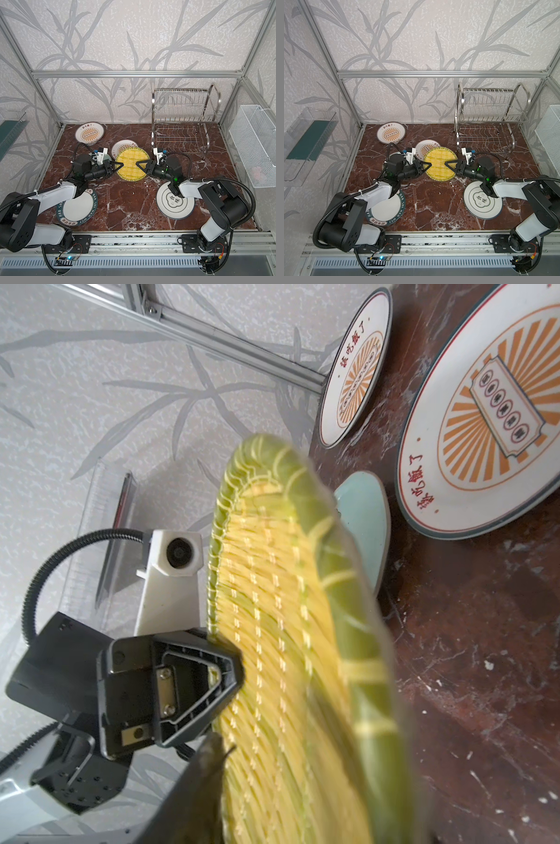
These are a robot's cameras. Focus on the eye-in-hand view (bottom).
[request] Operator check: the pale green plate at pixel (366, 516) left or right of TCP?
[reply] right
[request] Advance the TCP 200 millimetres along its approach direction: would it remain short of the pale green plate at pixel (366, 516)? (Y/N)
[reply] Y
